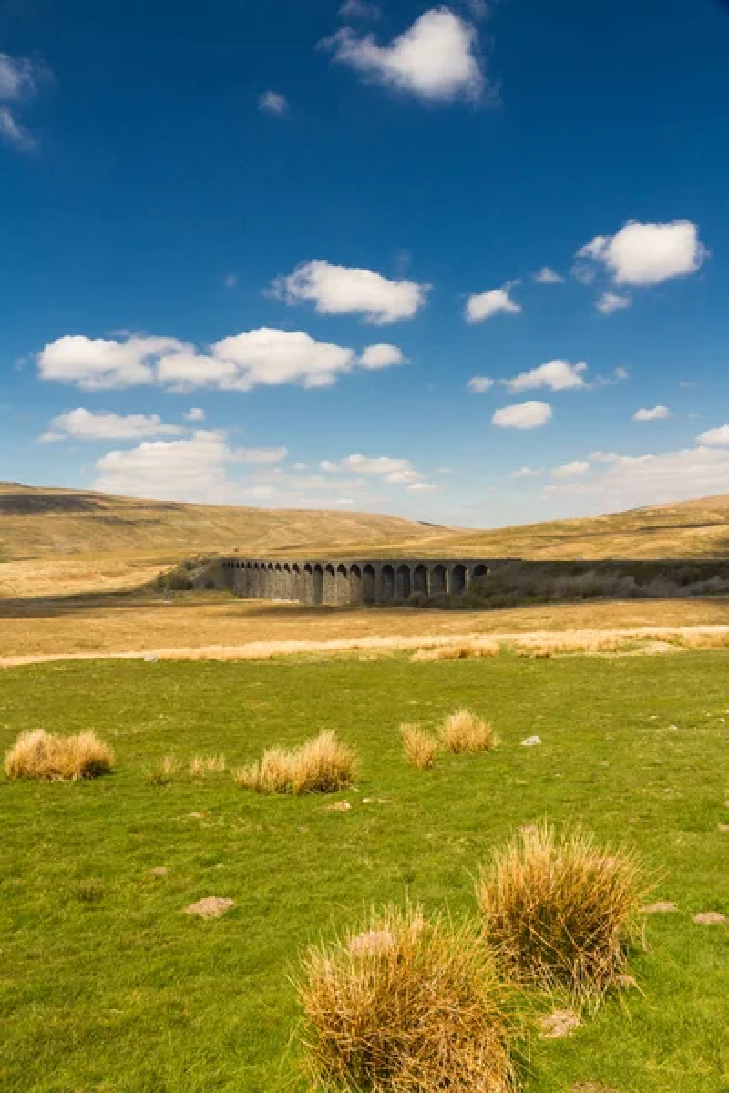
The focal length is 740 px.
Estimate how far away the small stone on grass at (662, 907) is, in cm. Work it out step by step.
Endpoints: (644, 908), (677, 906)
Real size ≈ 33.5 cm
Size in pixels = √((677 − 644)² + (908 − 906)²) = 33 px
Distance = focal length × real size ÷ size in pixels = 740 × 33.5 ÷ 33 = 751.2 cm
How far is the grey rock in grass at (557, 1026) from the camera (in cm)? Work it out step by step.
Endpoints: (540, 1023), (581, 1023)
Real size ≈ 31.8 cm
Size in pixels = 581 − 540 = 41 px
Distance = focal length × real size ÷ size in pixels = 740 × 31.8 ÷ 41 = 574.0 cm
